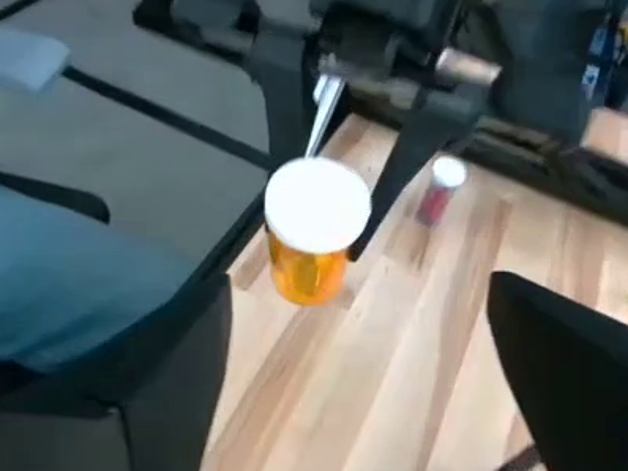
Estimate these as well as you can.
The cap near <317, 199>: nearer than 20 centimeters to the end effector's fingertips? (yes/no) Yes.
